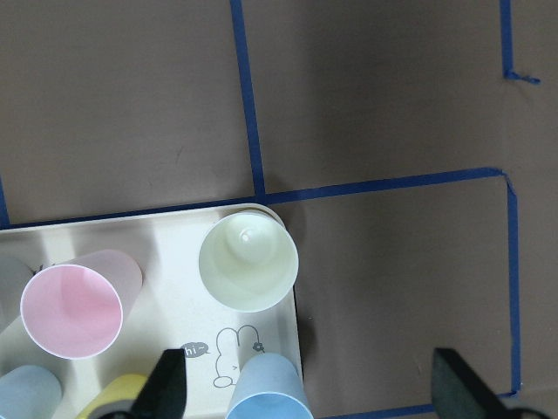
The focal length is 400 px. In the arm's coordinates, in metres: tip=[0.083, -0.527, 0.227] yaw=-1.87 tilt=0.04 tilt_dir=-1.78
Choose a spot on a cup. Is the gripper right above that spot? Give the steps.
Cup: at (78, 301)
Spot straight below the gripper: (290, 259)
Error right in the image ≈ -0.189 m
Error up in the image ≈ -0.042 m
Image right, in the arm's axes = (cos(yaw), sin(yaw)) = (cos(-1.87), sin(-1.87)) = (-0.295, -0.956)
Image up, in the arm's axes = (-sin(yaw), cos(yaw)) = (0.956, -0.295)
Move = error right × image right + error up × image up = -0.189 × (-0.295, -0.956) + (-0.042) × (0.956, -0.295) = (0.016, 0.193) m
Target = tip + move = (0.083, -0.527) + (0.016, 0.193) = (0.099, -0.334) m
Length of the move = √(0.016² + 0.193²) = 0.194 m
Lined up (within 0.02 m)? 0.194 ≥ 0.02, so no
